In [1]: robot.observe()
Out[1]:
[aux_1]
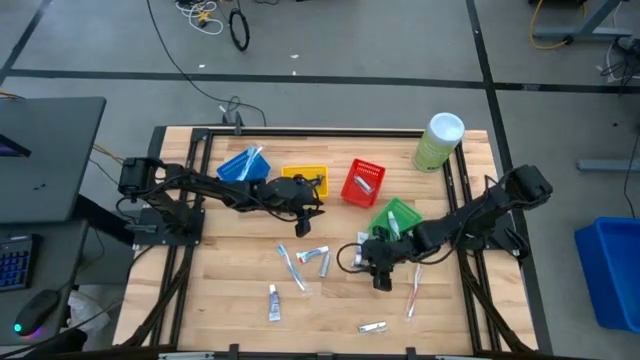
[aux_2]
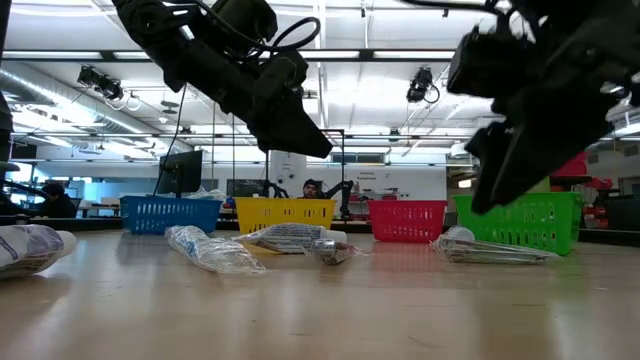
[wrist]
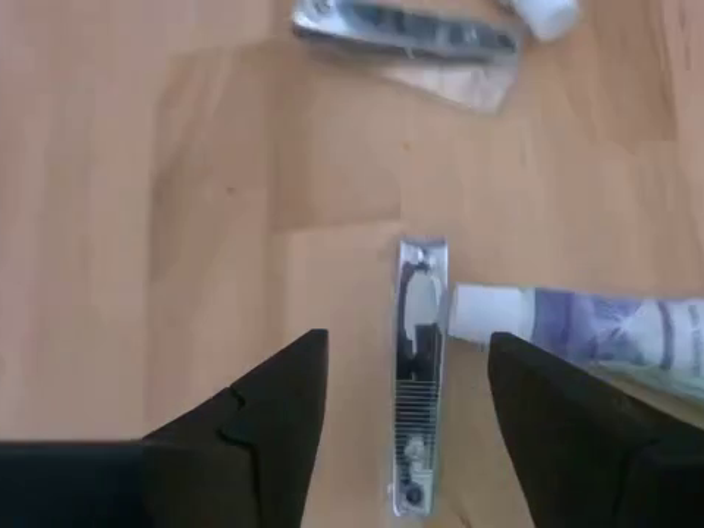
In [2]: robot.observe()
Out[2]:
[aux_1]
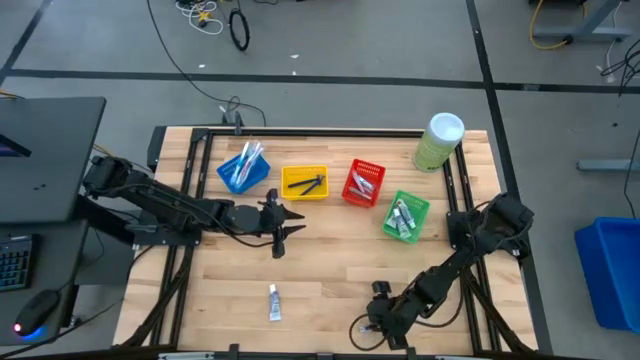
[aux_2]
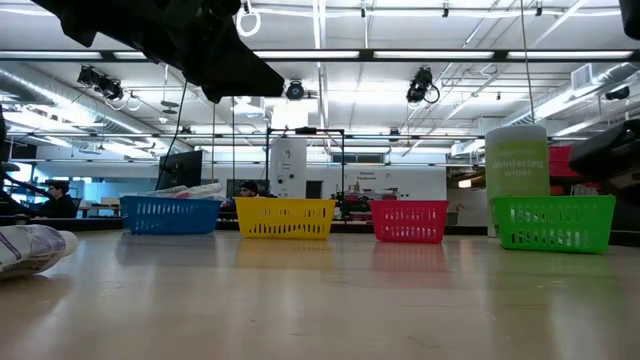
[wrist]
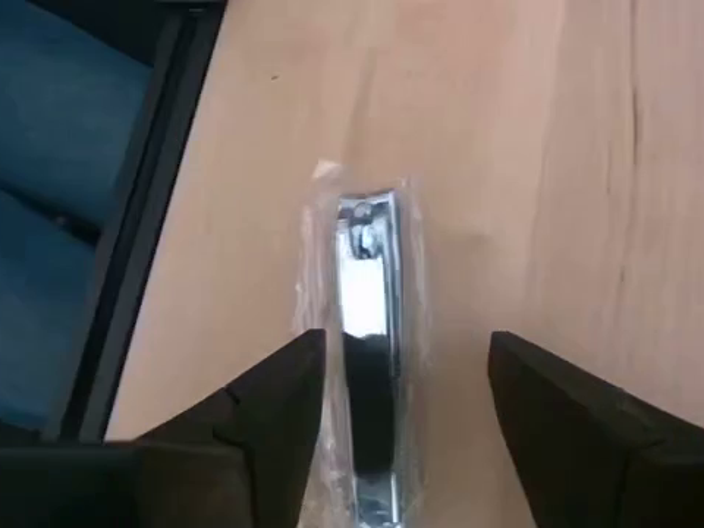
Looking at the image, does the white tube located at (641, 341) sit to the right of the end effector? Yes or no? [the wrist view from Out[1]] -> Yes
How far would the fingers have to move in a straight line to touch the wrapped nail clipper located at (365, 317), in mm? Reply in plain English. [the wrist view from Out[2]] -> The distance separating the wrapped nail clipper located at (365, 317) from the fingertips is 14mm.
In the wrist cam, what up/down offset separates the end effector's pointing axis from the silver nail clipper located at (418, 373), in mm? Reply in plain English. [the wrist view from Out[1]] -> The up/down move of the end effector in its own frame that lines it up with the silver nail clipper located at (418, 373) is 21mm down.
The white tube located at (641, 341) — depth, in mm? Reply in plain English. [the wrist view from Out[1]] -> The estimated depth of the white tube located at (641, 341) from the camera is 122mm.
